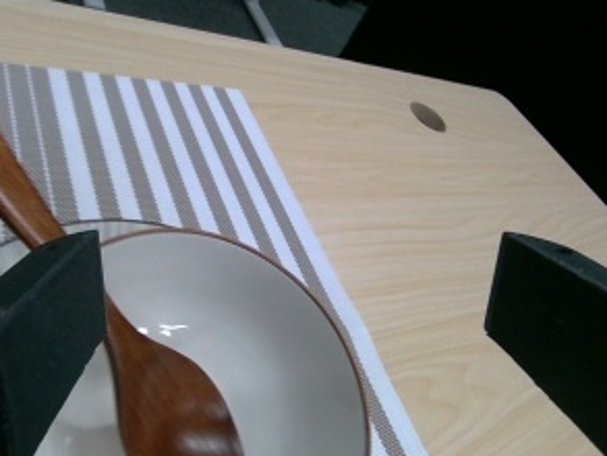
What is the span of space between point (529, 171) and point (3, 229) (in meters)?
0.561

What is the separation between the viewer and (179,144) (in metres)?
0.302

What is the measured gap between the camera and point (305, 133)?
386mm

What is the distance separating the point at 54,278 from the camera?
0.230 ft

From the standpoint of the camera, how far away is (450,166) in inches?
18.87

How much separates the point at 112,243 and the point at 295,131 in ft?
0.839

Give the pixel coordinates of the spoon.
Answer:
(158, 386)

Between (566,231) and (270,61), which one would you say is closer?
(270,61)

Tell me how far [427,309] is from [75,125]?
0.871ft

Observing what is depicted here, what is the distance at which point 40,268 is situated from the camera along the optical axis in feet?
0.232

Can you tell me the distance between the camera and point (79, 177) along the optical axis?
24.6 centimetres

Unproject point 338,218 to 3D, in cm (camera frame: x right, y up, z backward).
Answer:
(2.5, 0.7, -33.8)

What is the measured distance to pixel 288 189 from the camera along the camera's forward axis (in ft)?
1.084

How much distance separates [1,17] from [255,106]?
0.643 ft

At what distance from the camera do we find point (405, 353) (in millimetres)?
290

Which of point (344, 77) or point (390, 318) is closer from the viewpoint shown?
point (390, 318)

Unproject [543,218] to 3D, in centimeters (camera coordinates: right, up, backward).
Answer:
(25.7, 1.0, -51.2)
